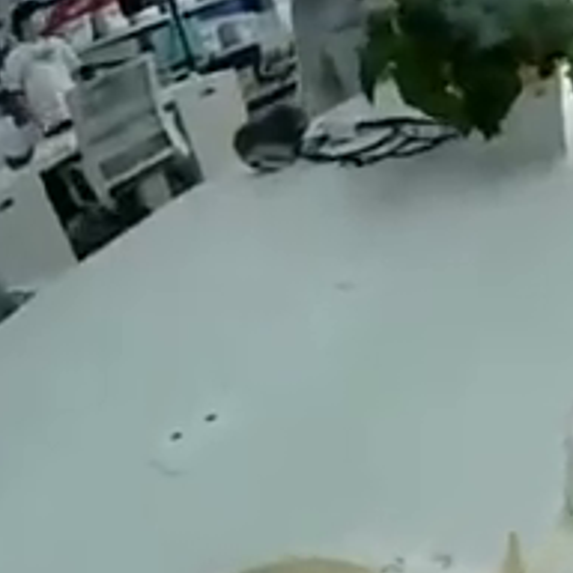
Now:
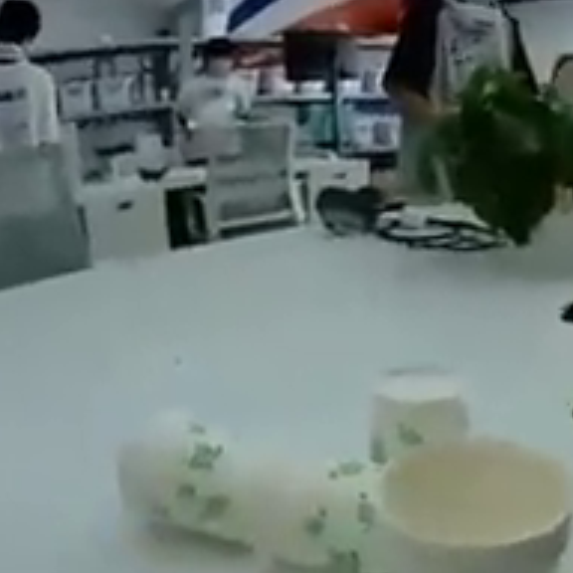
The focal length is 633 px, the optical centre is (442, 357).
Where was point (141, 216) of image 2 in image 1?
[25, 208]
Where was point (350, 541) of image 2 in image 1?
out of view
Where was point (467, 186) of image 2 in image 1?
[410, 87]
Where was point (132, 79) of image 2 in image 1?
out of view
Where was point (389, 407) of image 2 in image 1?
out of view
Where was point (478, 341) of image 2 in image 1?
[524, 275]
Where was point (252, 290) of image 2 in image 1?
[222, 277]
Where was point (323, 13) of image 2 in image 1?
out of view
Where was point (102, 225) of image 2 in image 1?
out of view
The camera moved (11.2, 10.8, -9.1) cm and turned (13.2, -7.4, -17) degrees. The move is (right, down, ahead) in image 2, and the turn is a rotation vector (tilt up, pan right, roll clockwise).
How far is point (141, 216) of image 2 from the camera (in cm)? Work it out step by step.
In image 1: (25, 208)
Lens distortion: too large to triangulate
Depth by eye ≈ 268.9 cm
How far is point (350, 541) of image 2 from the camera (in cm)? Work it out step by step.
In image 1: out of view, so can't triangulate
Depth by eye ≈ 29.4 cm
